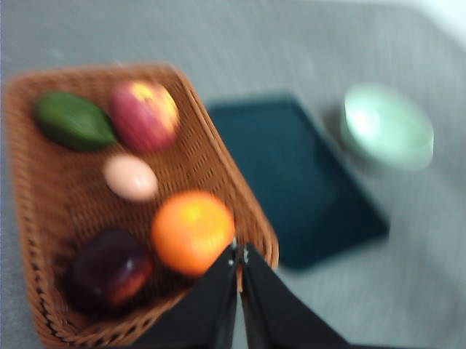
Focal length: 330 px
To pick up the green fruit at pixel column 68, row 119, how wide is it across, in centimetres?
about 5.4 centimetres
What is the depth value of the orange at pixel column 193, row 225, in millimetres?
about 292 millimetres
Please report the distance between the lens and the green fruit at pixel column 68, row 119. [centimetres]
about 33.7 centimetres
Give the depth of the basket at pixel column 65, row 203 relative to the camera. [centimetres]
about 33.5 centimetres
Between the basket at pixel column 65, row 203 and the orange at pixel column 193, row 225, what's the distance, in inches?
about 5.6 inches
